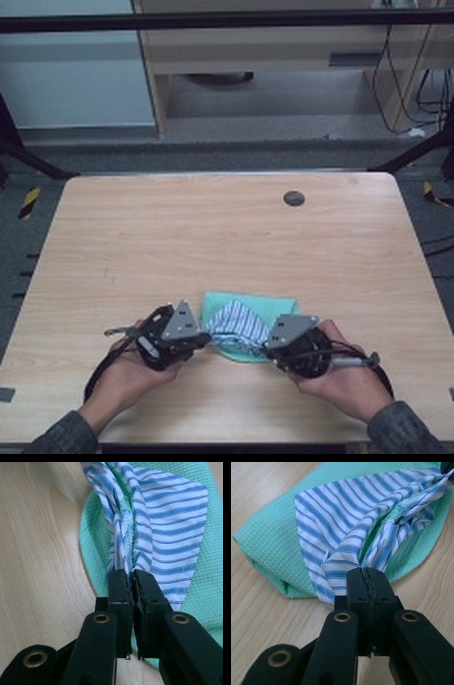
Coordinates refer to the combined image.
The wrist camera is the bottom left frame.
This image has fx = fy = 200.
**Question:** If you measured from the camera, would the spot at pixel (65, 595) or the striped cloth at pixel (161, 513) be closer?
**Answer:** The closer one is the spot at pixel (65, 595).

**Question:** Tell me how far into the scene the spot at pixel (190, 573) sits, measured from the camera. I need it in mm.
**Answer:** It's roughly 143 millimetres from the lens.

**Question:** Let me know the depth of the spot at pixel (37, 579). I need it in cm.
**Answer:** I'd estimate 13.8 centimetres.

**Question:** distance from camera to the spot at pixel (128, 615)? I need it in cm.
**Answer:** 7.5 centimetres.

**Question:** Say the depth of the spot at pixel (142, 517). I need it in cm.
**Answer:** I'd estimate 12.5 centimetres.

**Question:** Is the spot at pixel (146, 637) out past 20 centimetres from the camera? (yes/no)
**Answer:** No.

